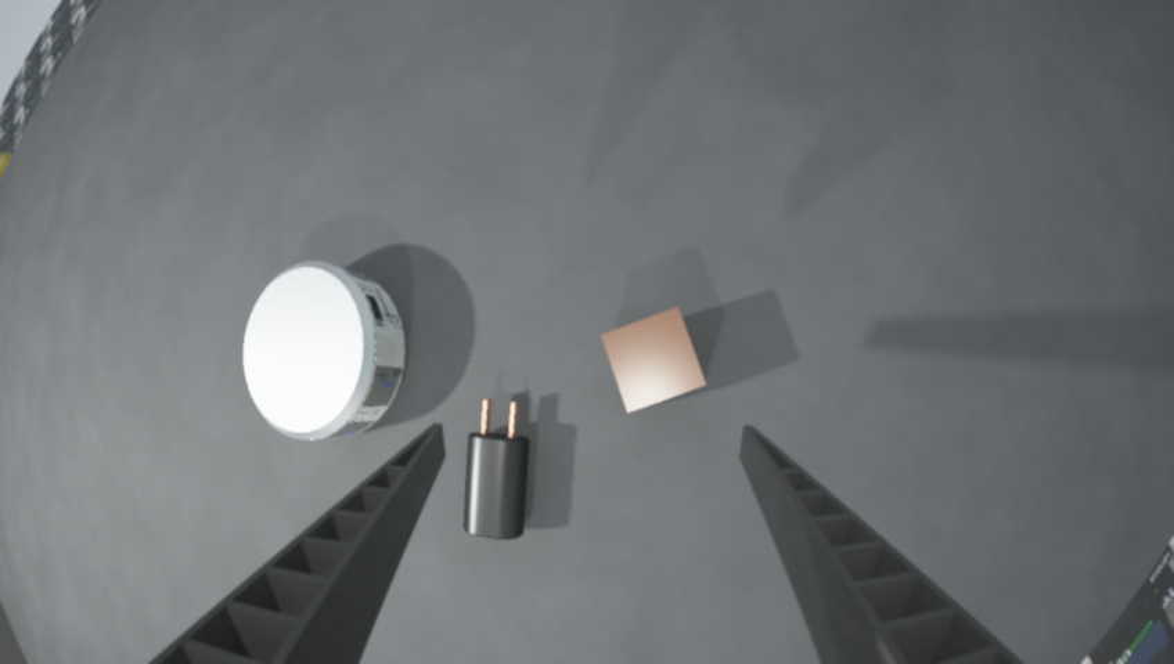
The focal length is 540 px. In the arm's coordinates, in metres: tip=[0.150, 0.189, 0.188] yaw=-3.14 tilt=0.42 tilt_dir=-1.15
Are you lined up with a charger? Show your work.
Charger: at (496, 480)
Going straight down, the gripper lands at: (632, 421)
Gap right in the image ≈ -0.054 m
Gap up in the image ≈ -0.026 m
Image right, in the arm's axes = (cos(yaw), sin(yaw)) = (cos(-3.14), sin(-3.14)) = (-1.000, -0.002)
Image up, in the arm's axes = (-sin(yaw), cos(yaw)) = (0.002, -1.000)
Move = gap right × image right + gap up × image up = -0.054 × (-1.000, -0.002) + (-0.026) × (0.002, -1.000) = (0.054, 0.026) m
New position = tip + move = (0.150, 0.189) + (0.054, 0.026) = (0.204, 0.215) m
Distance to move = √(0.054² + 0.026²) = 0.060 m
Lined up (within 0.02 m)? 0.060 ≥ 0.02, so no
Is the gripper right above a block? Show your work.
Block: at (652, 360)
Going straight down, the gripper lands at: (632, 421)
Gap right in the image ≈ 0.011 m
Gap up in the image ≈ 0.024 m
Image right, in the arm's axes = (cos(yaw), sin(yaw)) = (cos(-3.14), sin(-3.14)) = (-1.000, -0.002)
Image up, in the arm's axes = (-sin(yaw), cos(yaw)) = (0.002, -1.000)
Move = gap right × image right + gap up × image up = 0.011 × (-1.000, -0.002) + 0.024 × (0.002, -1.000) = (-0.011, -0.024) m
New position = tip + move = (0.150, 0.189) + (-0.011, -0.024) = (0.139, 0.165) m
Distance to move = √((-0.011)² + (-0.024)²) = 0.026 m
Lined up (within 0.02 m)? 0.026 ≥ 0.02, so no
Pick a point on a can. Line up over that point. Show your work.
Can: at (323, 352)
Going straight down, the gripper lands at: (632, 421)
Gap right in the image ≈ -0.134 m
Gap up in the image ≈ 0.026 m
Image right, in the arm's axes = (cos(yaw), sin(yaw)) = (cos(-3.14), sin(-3.14)) = (-1.000, -0.002)
Image up, in the arm's axes = (-sin(yaw), cos(yaw)) = (0.002, -1.000)
Move = gap right × image right + gap up × image up = -0.134 × (-1.000, -0.002) + 0.026 × (0.002, -1.000) = (0.134, -0.026) m
New position = tip + move = (0.150, 0.189) + (0.134, -0.026) = (0.284, 0.163) m
Distance to move = √(0.134² + (-0.026)²) = 0.136 m
Lined up already (within 0.02 m)? 0.136 ≥ 0.02, so no
